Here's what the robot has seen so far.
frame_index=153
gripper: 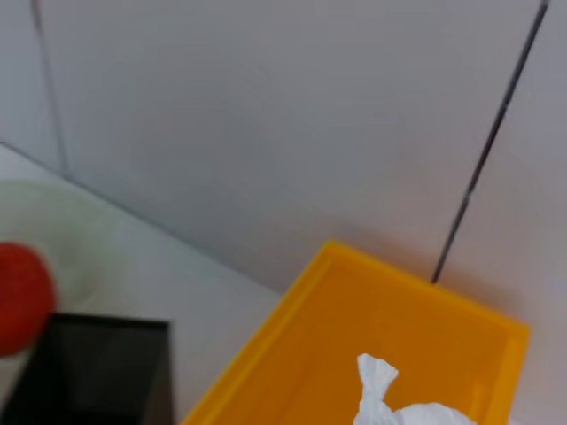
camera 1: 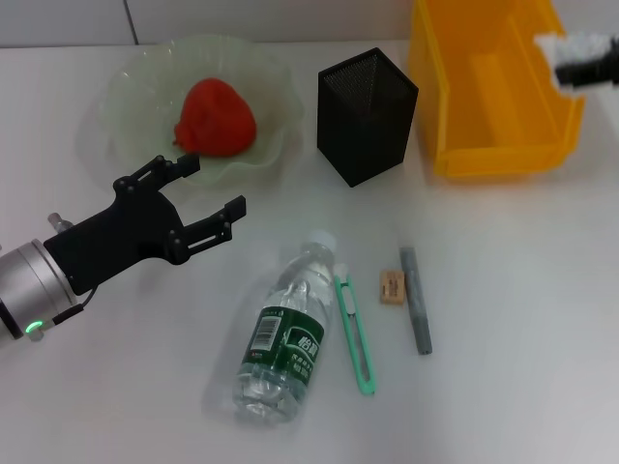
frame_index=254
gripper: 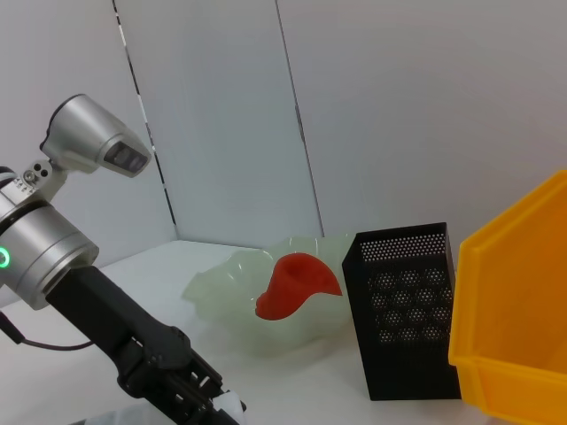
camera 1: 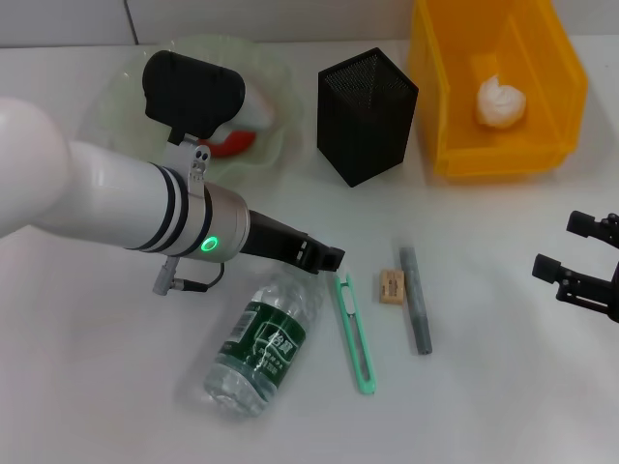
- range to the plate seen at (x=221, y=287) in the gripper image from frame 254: 59.2 cm
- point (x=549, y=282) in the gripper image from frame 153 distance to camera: 33.2 cm
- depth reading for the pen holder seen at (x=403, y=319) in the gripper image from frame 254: 37.5 cm
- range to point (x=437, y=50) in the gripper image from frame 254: 52.4 cm
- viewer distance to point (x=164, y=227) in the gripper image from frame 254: 101.4 cm
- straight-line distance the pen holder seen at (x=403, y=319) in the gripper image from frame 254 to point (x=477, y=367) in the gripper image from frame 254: 7.1 cm
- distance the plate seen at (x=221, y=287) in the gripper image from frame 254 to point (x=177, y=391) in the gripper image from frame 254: 22.9 cm
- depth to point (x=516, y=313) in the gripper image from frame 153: 35.7 cm
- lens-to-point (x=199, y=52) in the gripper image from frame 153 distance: 38.9 cm
